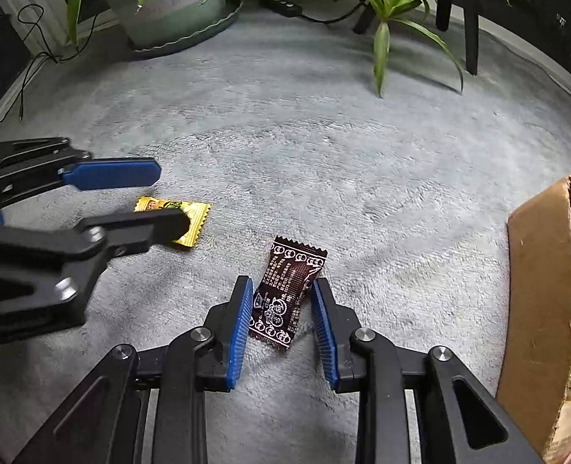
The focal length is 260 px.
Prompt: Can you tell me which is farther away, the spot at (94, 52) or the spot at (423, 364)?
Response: spot at (94, 52)

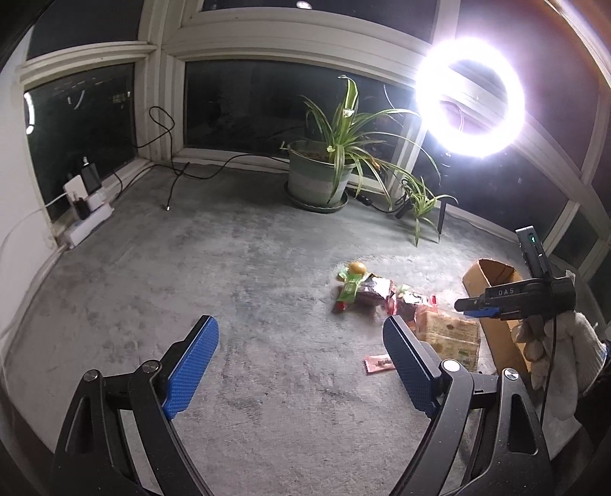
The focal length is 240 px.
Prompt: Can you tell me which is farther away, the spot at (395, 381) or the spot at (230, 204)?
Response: spot at (230, 204)

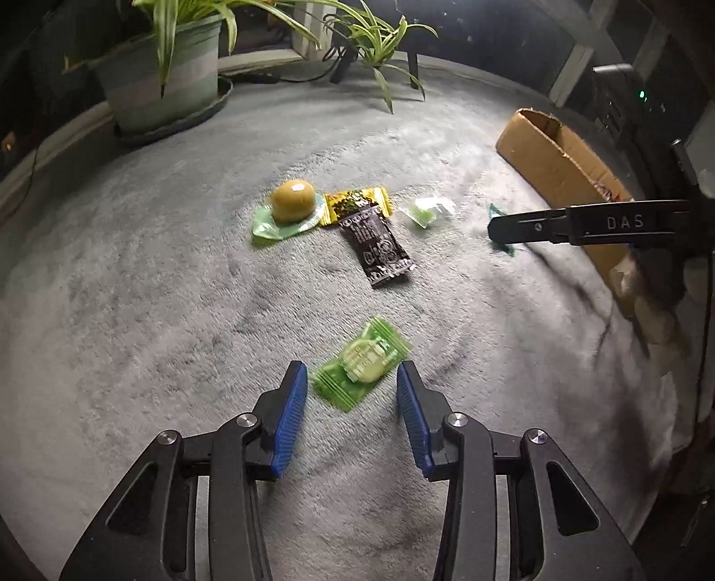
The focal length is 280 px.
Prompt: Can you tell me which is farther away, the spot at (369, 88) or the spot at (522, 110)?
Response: spot at (369, 88)

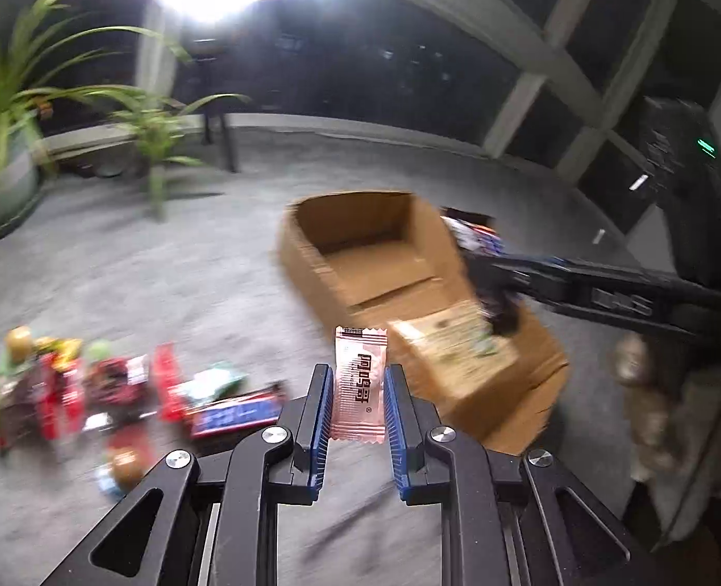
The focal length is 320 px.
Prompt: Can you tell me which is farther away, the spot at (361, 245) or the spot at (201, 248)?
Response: spot at (361, 245)

